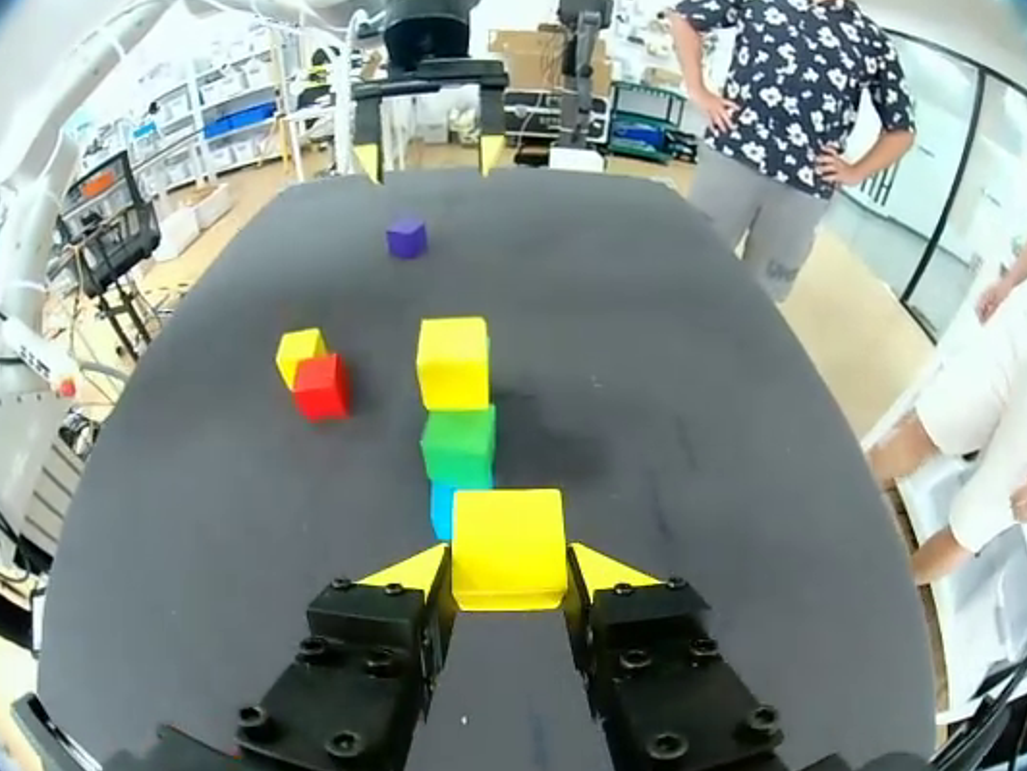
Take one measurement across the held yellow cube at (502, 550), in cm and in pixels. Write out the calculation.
Actual size ≈ 3.0 cm
Edge pixels: (452, 550), (566, 550)
Size in pixels = 566 - 452 = 114 px
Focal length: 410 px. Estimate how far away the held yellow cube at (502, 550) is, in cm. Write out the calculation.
Depth = focal length * actual size / size in pixels = 410 * 3.0 / 114 = 10.8 cm
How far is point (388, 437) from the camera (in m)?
0.248
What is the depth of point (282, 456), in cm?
23.2
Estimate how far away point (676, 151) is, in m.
3.213
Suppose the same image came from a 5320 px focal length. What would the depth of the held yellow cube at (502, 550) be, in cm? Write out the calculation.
Depth = focal length * actual size / size in pixels = 5320 * 3.0 / 114 = 140.0 cm
